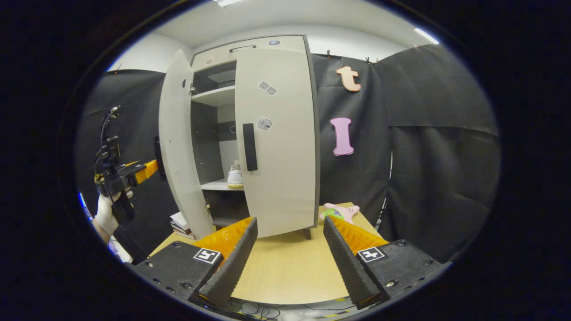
Operator: Farther one, pixel (246, 151) or the light wooden counter seen at (285, 267)?
Robot: The light wooden counter seen at (285, 267)
Operator: Which is nearer to us in this shot, the tall pale-grey shoe cabinet seen at (250, 133) or the white shoe seen at (234, 177)?
Robot: The tall pale-grey shoe cabinet
Operator: If I'm looking through this camera, how far away is pixel (357, 67)? [inches] Spell it out.
Robot: Thirty-two inches
